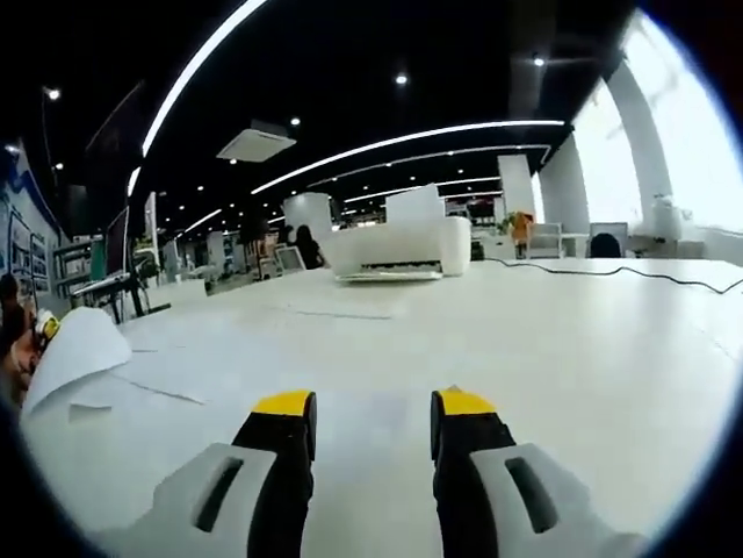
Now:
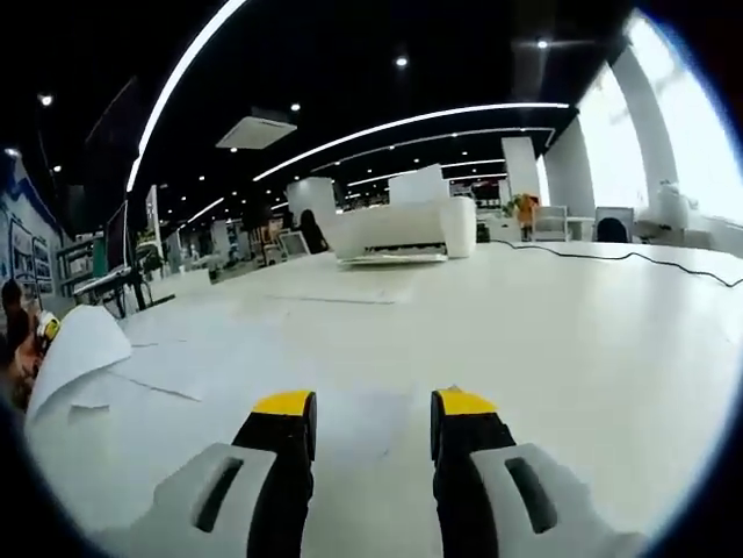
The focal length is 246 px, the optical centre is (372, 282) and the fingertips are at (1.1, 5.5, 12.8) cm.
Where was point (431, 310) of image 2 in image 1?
[425, 325]
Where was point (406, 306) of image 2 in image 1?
[403, 320]
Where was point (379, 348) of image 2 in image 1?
[376, 358]
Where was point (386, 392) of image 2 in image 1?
[384, 397]
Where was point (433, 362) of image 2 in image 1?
[428, 371]
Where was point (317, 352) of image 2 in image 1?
[315, 361]
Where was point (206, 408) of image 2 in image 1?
[207, 411]
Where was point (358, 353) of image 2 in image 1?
[355, 363]
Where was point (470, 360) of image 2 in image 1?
[463, 370]
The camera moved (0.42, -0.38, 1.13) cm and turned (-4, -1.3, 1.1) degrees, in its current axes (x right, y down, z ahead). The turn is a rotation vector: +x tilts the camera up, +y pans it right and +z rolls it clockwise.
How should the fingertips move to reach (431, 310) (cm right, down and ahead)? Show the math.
Match in image 1: (425, 325)
Lens distortion: small
Corrected for the turn = (425, 325) rotated by (4, 1.3, -1.1) degrees = (431, 307)
Parallax in y = 307 − 310 = -3 px, too small to triangulate
Estimated depth ≈ 28.4 cm
Right of the camera ≈ 7.0 cm
Down from the camera ≈ 3.4 cm
Offset = (right, down, depth) − fingertips = (7.0, 3.4, 28.4) − (1.1, 5.5, 12.8) = (5.9, -2.1, 15.6) cm
Is that point where the fingertips would close? no
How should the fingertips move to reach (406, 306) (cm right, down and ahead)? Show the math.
Match in image 1: (403, 320)
Lens distortion: small
Corrected for the turn = (403, 320) rotated by (4, 1.3, -1.1) degrees = (409, 302)
Parallax in y = 302 − 306 = -4 px, too small to triangulate
Estimated depth ≈ 31.2 cm
Right of the camera ≈ 4.5 cm
Down from the camera ≈ 3.0 cm
Offset = (right, down, depth) − fingertips = (4.5, 3.0, 31.2) − (1.1, 5.5, 12.8) = (3.4, -2.5, 18.4) cm
Is that point where the fingertips would close? no
